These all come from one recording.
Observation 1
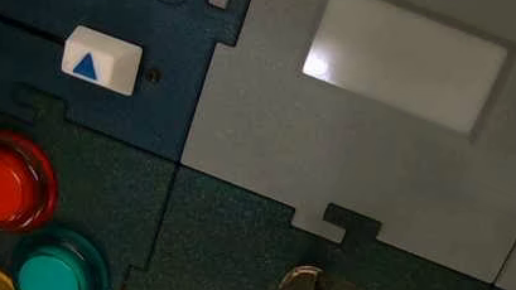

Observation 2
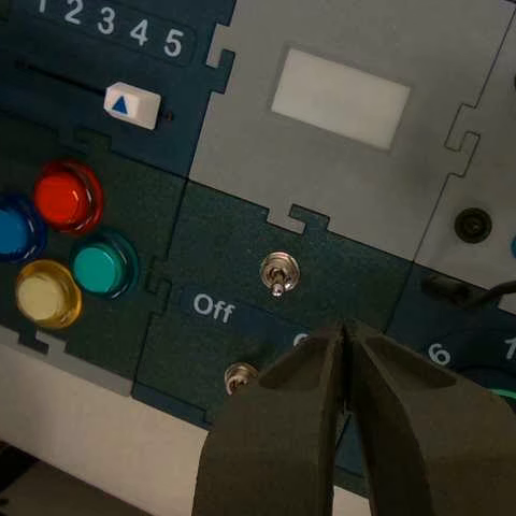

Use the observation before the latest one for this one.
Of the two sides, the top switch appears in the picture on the left.
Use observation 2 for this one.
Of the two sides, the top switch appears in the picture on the left.
